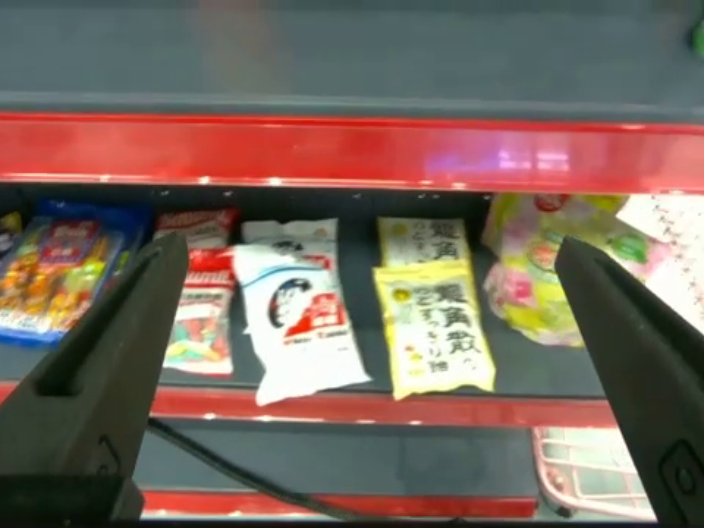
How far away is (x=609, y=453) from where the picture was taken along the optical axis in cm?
76.9

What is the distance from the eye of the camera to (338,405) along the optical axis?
1.627 feet

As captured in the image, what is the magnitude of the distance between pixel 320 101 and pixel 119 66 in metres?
0.111

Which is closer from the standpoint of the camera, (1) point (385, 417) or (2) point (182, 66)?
(2) point (182, 66)

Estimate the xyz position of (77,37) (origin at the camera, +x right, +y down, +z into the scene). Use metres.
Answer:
(-0.156, -0.128, 0.271)

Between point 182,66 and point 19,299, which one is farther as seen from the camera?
point 19,299

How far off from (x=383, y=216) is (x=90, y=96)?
1.422 ft

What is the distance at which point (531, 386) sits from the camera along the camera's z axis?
1.680 feet

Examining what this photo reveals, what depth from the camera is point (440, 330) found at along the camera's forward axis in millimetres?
524

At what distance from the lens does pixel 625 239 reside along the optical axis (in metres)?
0.454

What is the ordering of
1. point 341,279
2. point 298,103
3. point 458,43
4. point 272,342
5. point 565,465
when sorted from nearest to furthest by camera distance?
1. point 298,103
2. point 458,43
3. point 272,342
4. point 341,279
5. point 565,465

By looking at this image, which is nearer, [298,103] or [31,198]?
[298,103]

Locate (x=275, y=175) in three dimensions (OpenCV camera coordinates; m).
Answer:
(-0.039, -0.044, 0.243)

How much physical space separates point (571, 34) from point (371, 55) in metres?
0.112

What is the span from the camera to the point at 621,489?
739 millimetres

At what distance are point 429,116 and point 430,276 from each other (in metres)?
0.356

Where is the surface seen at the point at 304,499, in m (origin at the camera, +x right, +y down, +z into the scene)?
(-0.071, 0.346, 0.703)

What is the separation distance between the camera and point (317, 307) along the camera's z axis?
1.654 ft

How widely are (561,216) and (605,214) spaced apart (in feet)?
0.125

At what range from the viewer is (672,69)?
0.248 meters

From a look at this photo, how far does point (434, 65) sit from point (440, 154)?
0.159ft

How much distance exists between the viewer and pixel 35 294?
1.728ft

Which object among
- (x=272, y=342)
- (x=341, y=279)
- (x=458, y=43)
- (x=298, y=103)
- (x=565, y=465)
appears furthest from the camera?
(x=565, y=465)
